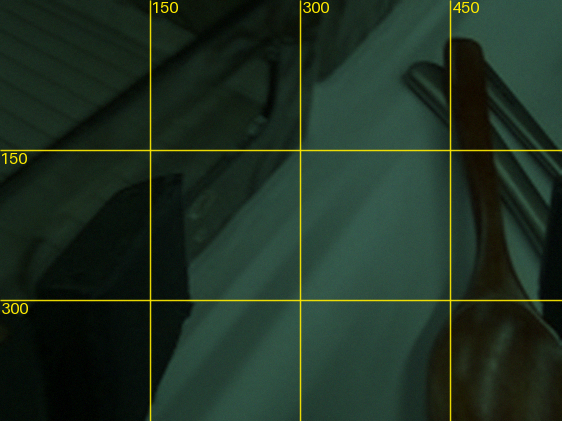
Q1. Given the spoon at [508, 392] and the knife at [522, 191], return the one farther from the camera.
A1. the knife

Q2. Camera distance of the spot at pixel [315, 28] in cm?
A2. approx. 17.5 cm

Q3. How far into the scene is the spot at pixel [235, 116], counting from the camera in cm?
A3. approx. 15.9 cm

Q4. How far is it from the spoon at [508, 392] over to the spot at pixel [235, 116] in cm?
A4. approx. 9.7 cm

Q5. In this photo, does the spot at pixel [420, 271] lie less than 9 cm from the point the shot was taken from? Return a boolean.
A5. false

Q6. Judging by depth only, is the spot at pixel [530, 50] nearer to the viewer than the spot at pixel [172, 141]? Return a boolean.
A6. false

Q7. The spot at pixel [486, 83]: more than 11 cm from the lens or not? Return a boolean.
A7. true

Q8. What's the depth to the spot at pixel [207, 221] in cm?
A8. approx. 17.5 cm

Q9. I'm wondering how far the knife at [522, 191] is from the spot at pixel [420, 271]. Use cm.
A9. approx. 5.0 cm

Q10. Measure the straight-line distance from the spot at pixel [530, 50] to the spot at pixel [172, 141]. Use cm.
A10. approx. 19.5 cm

